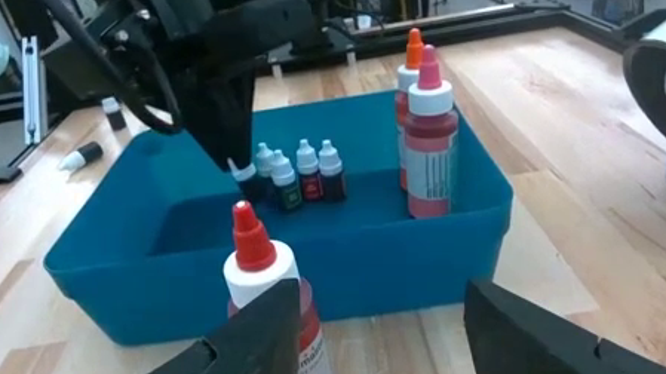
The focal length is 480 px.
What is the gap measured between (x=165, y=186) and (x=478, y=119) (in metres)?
0.30

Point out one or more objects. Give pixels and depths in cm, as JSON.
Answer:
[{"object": "blue bin", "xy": [350, 247], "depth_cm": 24.2}]

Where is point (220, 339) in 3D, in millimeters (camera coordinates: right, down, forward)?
(-18, 24, 75)

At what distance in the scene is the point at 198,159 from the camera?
40.8 centimetres

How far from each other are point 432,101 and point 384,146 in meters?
0.11

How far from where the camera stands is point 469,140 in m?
0.31

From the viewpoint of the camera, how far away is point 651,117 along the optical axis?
0.33 m

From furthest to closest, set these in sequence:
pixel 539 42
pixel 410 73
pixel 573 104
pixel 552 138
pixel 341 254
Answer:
pixel 539 42 → pixel 573 104 → pixel 552 138 → pixel 410 73 → pixel 341 254

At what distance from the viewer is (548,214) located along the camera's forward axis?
13.32 inches

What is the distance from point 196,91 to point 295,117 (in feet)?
0.31

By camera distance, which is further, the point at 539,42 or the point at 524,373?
the point at 539,42

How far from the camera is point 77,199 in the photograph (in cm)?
46.8

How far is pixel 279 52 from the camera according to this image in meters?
0.73

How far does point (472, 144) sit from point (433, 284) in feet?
0.32

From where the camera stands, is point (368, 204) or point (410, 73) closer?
point (410, 73)

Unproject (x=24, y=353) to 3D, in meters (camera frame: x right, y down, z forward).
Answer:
(-0.194, 0.105, 0.296)

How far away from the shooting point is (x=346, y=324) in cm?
27.8

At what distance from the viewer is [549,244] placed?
0.31 meters
